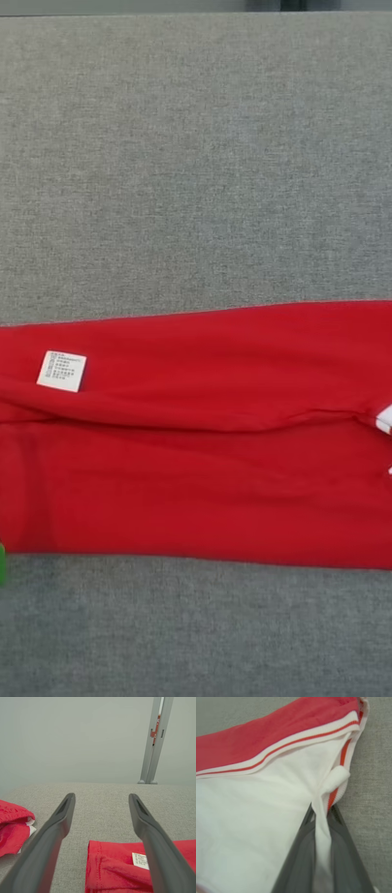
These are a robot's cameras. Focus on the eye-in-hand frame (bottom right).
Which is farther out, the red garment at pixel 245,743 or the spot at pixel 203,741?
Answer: the spot at pixel 203,741
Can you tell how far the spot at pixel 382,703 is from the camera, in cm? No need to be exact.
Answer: approx. 13 centimeters
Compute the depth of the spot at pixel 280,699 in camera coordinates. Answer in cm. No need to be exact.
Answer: approx. 20 centimeters
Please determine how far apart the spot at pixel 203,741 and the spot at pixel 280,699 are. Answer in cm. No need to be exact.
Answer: approx. 11 centimeters
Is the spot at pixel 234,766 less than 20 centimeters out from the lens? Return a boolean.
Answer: true
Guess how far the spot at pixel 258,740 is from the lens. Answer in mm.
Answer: approx. 144 millimeters
